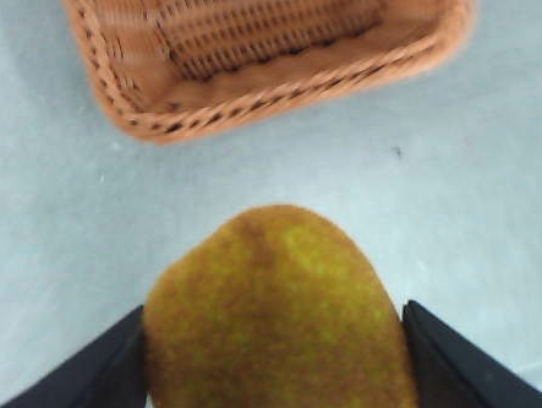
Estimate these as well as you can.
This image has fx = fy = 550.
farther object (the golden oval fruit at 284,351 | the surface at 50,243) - The surface at 50,243.
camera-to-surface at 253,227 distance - 114 millimetres.
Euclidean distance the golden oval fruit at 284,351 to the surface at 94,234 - 266 millimetres.
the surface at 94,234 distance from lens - 345 millimetres.
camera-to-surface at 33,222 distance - 345 millimetres.
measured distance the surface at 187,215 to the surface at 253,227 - 235 millimetres.
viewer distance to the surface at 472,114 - 340 millimetres.
